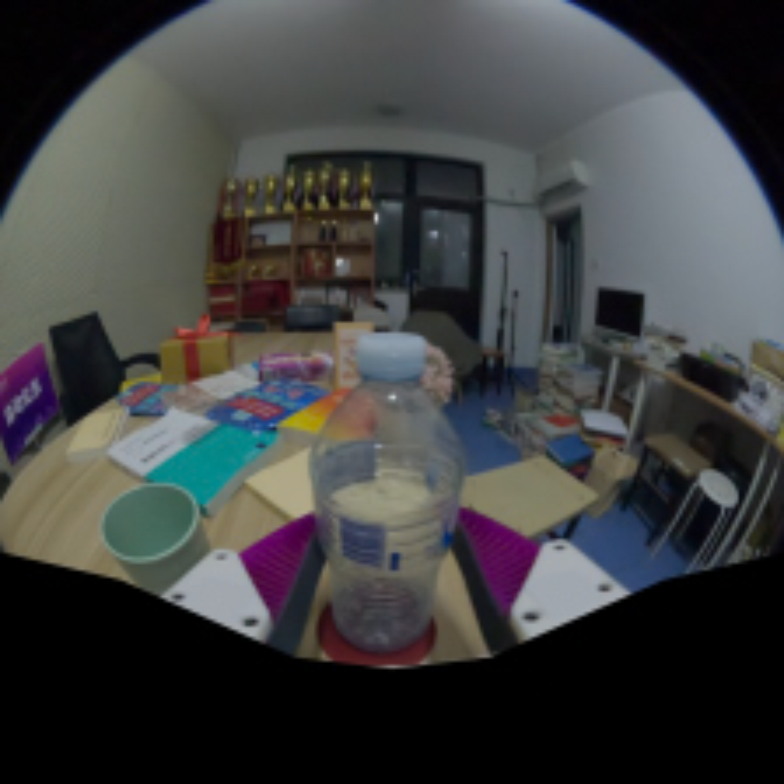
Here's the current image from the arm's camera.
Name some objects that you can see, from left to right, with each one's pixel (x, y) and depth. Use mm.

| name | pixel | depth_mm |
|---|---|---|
| gold gift box | [211, 355] | 713 |
| teal book | [218, 463] | 352 |
| gold trophy | [229, 208] | 2550 |
| black office chair | [299, 316] | 2258 |
| white air conditioner | [572, 176] | 1990 |
| black computer monitor | [617, 313] | 1947 |

